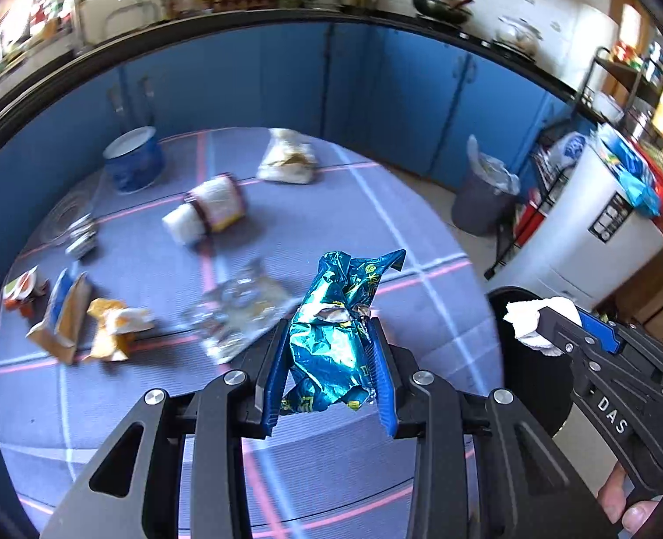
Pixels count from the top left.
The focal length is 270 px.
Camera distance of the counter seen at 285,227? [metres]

Approx. 0.242 metres

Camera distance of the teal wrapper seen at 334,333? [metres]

Approx. 0.100 metres

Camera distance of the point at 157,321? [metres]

Approx. 0.176 metres

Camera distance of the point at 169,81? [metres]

Approx. 0.344 metres

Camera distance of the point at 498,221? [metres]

Approx. 1.052 metres

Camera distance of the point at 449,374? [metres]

Approx. 0.178 metres

